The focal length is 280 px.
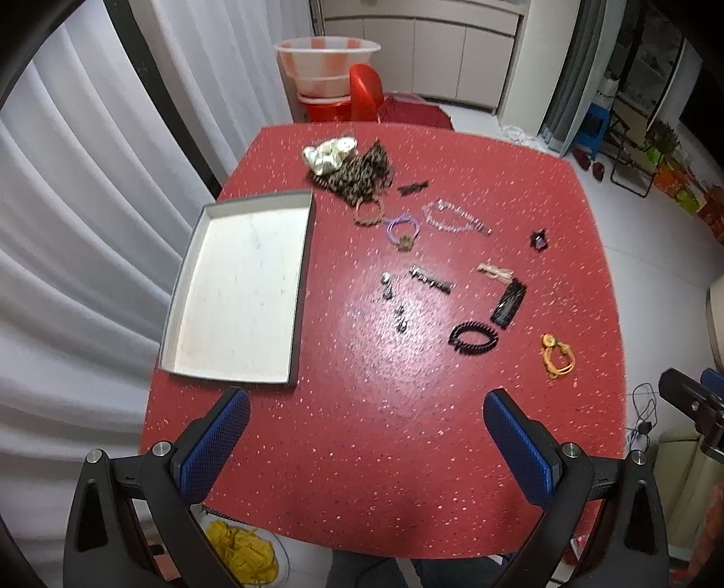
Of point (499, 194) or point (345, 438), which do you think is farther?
point (499, 194)

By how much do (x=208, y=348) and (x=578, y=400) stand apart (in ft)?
1.74

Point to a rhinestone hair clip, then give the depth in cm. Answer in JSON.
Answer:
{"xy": [431, 279], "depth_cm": 36.4}

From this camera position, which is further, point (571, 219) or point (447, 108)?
point (447, 108)

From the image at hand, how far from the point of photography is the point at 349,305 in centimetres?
36.3

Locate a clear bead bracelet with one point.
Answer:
[453, 217]

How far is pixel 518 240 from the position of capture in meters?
0.39

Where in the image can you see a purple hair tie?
(402, 231)

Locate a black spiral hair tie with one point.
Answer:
[473,338]

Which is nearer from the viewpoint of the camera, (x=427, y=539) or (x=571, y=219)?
(x=427, y=539)

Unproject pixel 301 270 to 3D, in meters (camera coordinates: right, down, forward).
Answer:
(-0.081, -0.050, 0.354)

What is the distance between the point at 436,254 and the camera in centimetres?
38.4

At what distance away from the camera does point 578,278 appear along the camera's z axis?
35.8 cm

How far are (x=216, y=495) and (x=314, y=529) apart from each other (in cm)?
14.1

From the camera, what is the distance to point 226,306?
36.9 centimetres

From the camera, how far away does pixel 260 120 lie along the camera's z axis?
0.77m

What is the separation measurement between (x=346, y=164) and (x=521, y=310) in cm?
35.9

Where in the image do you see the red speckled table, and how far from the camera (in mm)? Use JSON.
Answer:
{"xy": [362, 475], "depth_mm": 286}

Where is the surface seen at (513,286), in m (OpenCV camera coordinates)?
(0.211, -0.032, 0.352)

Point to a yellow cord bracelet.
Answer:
[555,355]

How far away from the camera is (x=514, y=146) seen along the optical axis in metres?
0.48

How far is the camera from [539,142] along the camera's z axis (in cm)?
127.9

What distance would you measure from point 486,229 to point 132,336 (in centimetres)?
71.3
